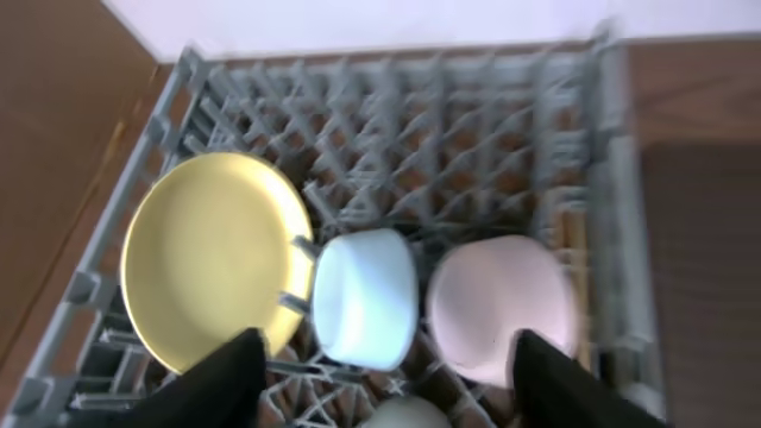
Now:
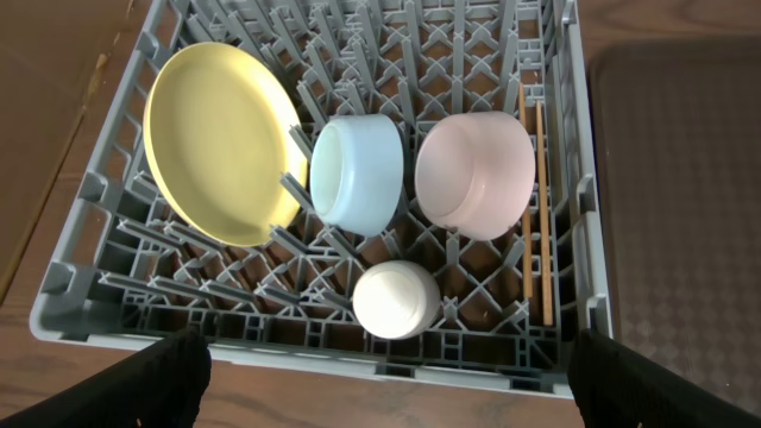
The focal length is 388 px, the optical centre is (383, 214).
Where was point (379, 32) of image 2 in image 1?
[399, 119]
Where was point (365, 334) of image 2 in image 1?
out of view
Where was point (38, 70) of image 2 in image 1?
[53, 145]
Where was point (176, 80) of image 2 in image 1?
[165, 199]
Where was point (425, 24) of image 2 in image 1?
[449, 111]
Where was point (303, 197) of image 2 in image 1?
[305, 311]
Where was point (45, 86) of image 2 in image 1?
[59, 160]
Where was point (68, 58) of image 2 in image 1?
[85, 131]
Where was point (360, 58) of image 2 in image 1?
[376, 152]
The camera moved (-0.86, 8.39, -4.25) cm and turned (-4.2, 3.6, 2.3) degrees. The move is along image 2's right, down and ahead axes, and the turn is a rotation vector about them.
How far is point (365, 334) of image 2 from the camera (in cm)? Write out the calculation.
In image 1: out of view, so can't triangulate
Depth ~ 36.9 cm
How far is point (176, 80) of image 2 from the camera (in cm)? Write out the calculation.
In image 1: (165, 199)
Lens distortion: small
Without the rotation = (165, 199) rotated by (4.2, -3.6, -2.3) degrees = (130, 179)
Shift in y = 179 - 80 = 99 px
Pixels from centre = 179 - 214 = -35 px
Depth = (focal length * move down - pixels from centre * move ahead) / shift = (388 * 8.39 - (-35) * (-4.25)) / 99 = (3255.32 - 148.75) / 99 = 3106.57 / 99 = 31.4 cm
